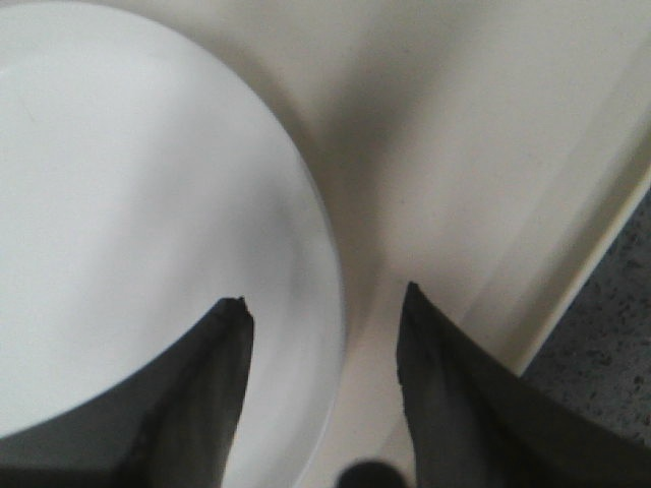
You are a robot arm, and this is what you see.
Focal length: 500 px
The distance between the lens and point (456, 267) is 0.162 metres.
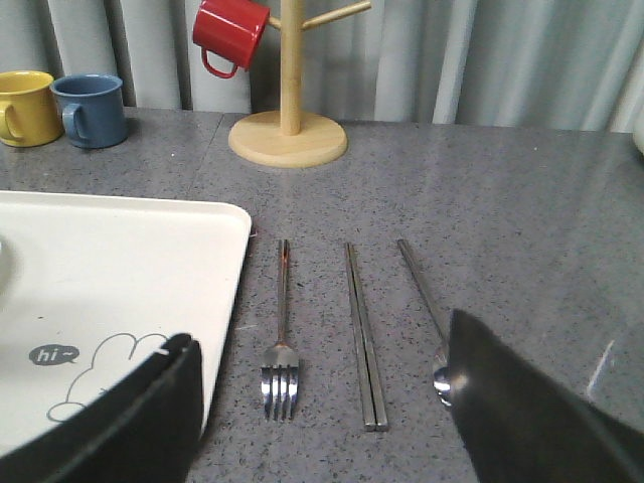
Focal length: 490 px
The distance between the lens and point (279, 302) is 0.386 metres.
